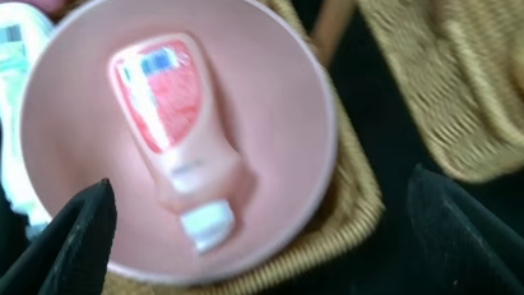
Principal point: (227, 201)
Input: The camera defines the axes x right, y down, z forward. What's the position of the pink squeeze bottle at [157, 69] relative to it in mm?
Output: (-38, -70, 220)
Input: Taking the camera as the origin, where is the barcode label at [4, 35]? Express it as x, y, z in mm along x right, y down, z forward.
Output: (-130, -97, 238)
